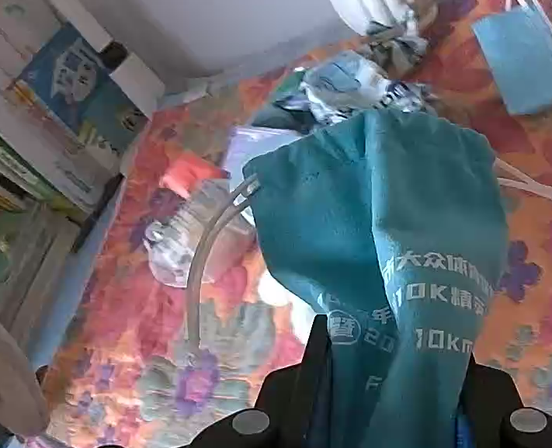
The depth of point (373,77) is 31.4 cm.
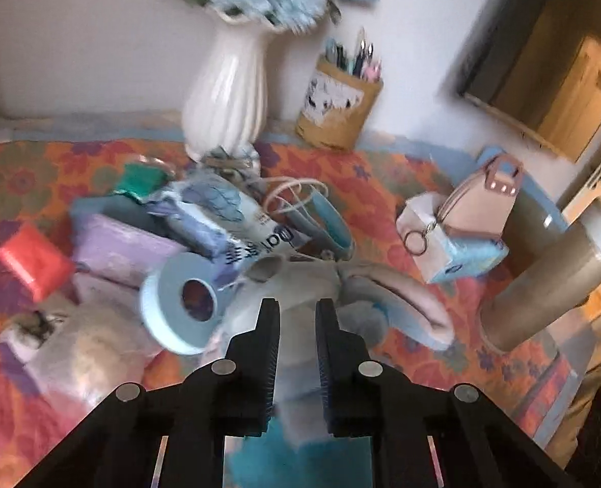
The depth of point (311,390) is 11.9 cm.
